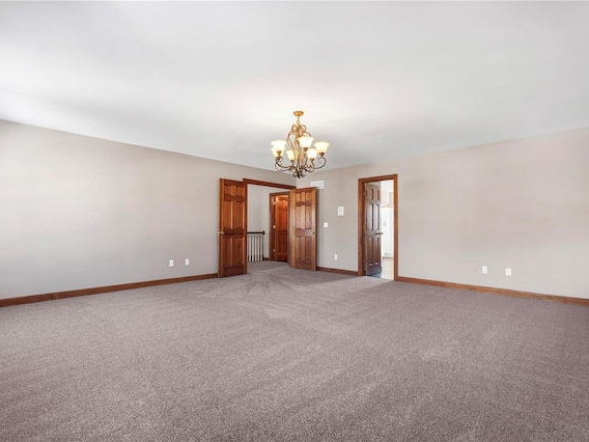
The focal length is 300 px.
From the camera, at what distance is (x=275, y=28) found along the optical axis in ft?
7.11

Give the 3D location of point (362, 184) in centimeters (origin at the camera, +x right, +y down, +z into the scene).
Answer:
(153, -83, 686)

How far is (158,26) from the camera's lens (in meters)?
2.12

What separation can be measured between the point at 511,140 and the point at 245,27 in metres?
4.73

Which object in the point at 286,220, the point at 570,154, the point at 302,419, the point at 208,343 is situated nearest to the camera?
the point at 302,419

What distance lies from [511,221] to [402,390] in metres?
4.12

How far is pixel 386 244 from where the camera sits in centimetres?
1122

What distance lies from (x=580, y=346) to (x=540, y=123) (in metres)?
2.92

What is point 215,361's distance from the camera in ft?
8.10

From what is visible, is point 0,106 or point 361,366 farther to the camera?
point 0,106

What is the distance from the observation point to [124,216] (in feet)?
16.8

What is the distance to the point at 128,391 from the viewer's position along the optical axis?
6.58ft

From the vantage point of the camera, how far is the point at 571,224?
14.6 feet

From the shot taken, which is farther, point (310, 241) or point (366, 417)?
point (310, 241)

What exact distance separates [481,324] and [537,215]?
239cm

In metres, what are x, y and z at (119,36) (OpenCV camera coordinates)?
(-1.31, -1.38, 2.22)

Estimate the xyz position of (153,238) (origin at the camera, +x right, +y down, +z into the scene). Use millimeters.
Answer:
(-2604, 316, 5510)

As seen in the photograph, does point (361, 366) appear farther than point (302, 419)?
Yes

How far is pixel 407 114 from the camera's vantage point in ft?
12.6

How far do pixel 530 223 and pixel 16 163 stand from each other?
7.59m

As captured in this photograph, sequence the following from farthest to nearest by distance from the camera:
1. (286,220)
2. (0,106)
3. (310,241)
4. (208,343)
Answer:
(286,220), (310,241), (0,106), (208,343)

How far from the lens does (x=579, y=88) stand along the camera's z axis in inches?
124

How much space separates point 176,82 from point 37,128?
2.88 meters
